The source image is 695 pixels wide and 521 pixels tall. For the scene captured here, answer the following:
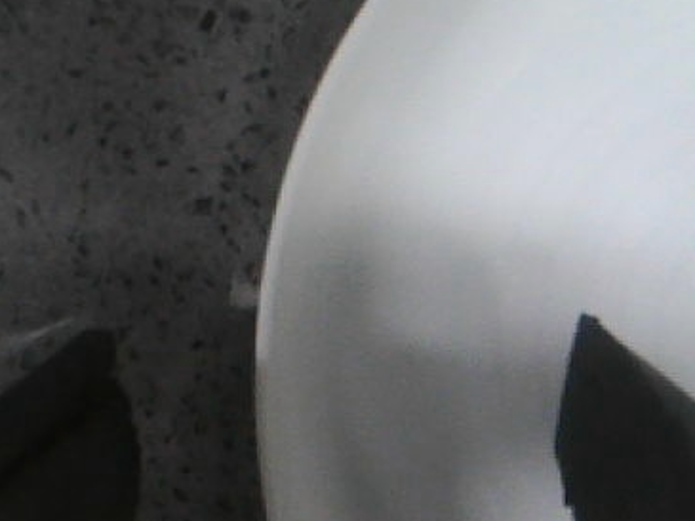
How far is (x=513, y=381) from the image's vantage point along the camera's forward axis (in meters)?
0.154

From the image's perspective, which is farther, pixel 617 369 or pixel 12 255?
pixel 12 255

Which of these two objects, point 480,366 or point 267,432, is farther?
point 480,366

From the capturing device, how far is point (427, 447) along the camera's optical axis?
0.498 feet

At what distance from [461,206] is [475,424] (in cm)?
3.5

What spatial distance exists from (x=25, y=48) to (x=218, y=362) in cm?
5.5

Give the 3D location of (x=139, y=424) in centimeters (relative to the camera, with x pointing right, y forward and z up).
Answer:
(-3.1, 14.3, -2.4)

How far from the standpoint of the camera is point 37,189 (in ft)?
0.458

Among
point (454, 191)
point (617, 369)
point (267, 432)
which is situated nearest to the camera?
point (617, 369)

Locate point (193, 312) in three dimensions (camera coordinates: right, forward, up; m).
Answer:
(-0.024, 0.144, -0.008)

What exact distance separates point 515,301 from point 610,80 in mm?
41

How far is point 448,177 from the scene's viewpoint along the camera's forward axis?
0.487 feet

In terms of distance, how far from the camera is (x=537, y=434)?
155mm

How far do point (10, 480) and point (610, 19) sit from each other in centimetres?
11.7

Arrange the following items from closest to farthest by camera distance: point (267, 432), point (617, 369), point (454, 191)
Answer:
1. point (617, 369)
2. point (267, 432)
3. point (454, 191)

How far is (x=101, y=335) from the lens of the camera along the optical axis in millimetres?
114

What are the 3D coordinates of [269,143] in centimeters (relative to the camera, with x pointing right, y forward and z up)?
(-1.2, 14.6, 1.8)

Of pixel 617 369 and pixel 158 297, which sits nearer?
pixel 617 369

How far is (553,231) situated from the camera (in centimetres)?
15.4

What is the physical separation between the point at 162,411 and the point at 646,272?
8.2cm

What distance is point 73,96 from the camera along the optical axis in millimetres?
140

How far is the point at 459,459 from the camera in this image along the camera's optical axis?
153mm

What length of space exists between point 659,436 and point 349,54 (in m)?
0.065
